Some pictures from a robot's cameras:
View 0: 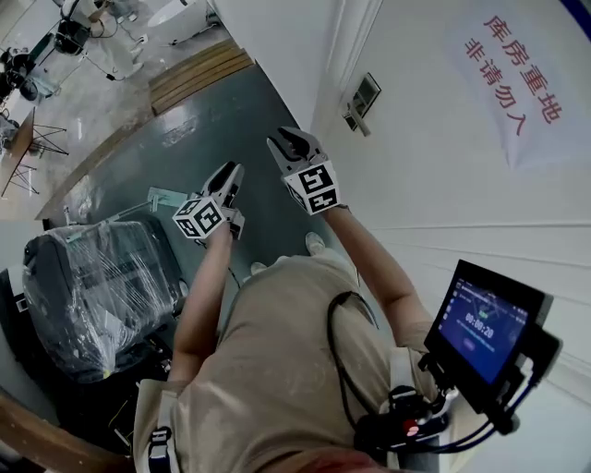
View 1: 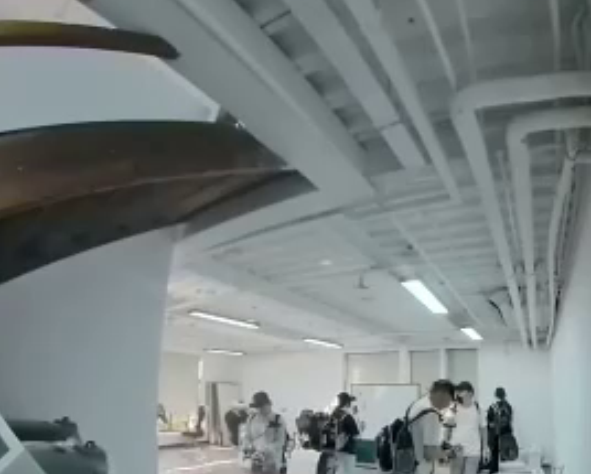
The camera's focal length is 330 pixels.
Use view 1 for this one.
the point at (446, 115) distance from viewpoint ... 1.6m
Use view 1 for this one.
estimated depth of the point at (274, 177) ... 2.2m
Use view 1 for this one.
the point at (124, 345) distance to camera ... 2.2m
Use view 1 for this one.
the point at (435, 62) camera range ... 1.4m
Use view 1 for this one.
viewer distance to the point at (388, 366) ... 4.1m
